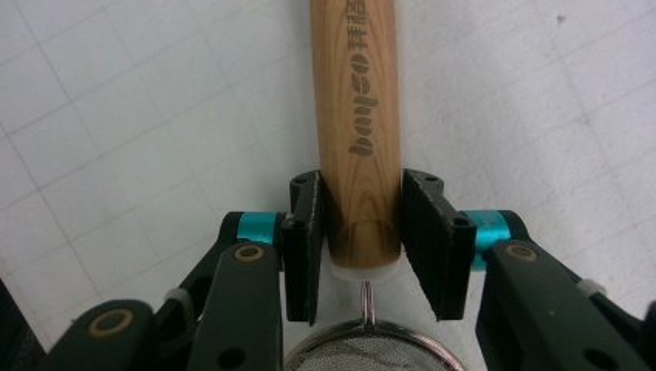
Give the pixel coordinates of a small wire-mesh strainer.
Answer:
[356,116]

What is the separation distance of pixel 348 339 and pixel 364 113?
0.059 m

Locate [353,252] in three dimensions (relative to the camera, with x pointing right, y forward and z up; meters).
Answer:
(0.007, 0.086, -0.017)

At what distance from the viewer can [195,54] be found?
10.5 cm

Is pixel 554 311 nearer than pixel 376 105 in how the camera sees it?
Yes

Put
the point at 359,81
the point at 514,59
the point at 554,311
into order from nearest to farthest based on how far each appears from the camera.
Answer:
the point at 554,311 < the point at 359,81 < the point at 514,59

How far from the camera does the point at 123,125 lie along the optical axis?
107mm

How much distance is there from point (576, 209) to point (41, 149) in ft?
0.570

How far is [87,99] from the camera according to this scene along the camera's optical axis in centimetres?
10.7

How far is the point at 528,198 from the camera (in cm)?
10.7

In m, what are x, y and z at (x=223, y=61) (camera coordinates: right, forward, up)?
(-0.033, 0.105, 0.039)

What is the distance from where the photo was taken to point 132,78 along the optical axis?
106 millimetres

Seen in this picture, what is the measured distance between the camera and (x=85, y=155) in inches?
4.27

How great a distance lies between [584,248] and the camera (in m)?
0.108

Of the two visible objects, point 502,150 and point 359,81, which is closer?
point 359,81

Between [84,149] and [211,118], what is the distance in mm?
43

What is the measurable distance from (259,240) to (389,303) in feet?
0.195

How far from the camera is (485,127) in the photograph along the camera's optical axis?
0.345ft
